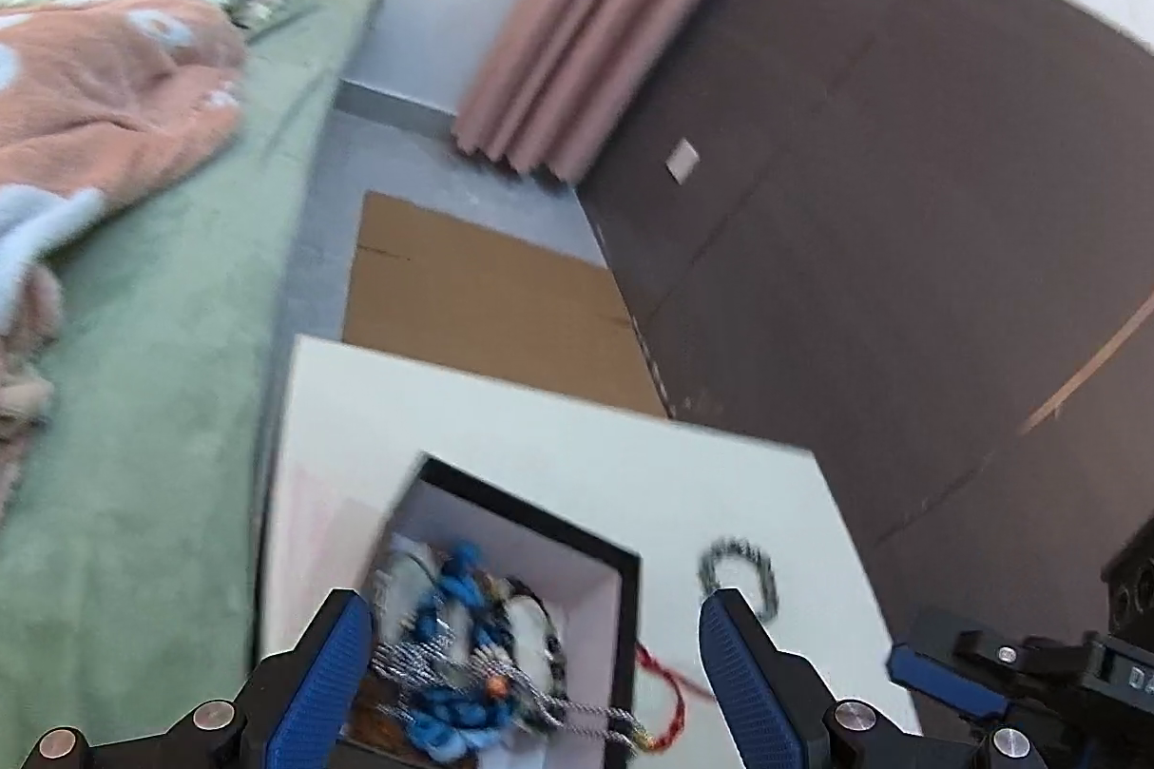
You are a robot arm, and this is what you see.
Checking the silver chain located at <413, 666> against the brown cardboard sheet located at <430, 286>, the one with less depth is the silver chain.
